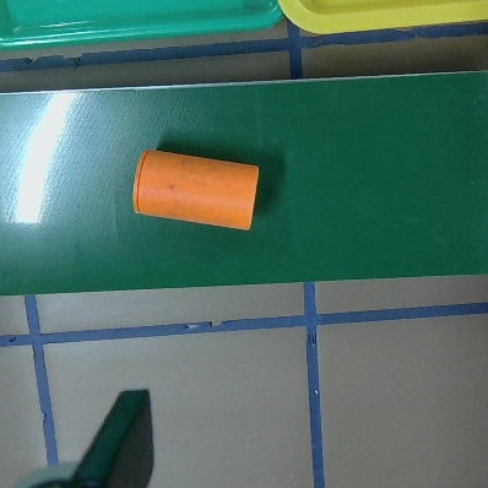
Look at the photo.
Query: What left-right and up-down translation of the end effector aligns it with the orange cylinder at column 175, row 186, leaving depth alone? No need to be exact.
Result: Left: 8 cm, up: 4 cm.
